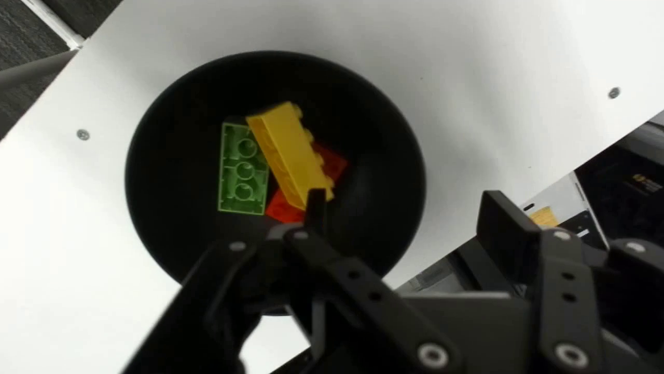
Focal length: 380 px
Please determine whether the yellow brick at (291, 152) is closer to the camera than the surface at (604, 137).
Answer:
Yes.
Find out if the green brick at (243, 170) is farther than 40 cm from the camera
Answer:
No.
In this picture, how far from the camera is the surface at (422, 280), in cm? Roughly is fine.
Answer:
107 cm.
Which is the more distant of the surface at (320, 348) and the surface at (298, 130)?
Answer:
The surface at (298, 130).
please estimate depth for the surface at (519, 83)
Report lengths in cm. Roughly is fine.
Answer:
27 cm.
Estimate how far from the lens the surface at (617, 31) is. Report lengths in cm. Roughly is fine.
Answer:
26 cm.
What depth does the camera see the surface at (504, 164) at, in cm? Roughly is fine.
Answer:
29 cm.
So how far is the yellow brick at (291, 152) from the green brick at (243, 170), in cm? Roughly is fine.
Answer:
5 cm.
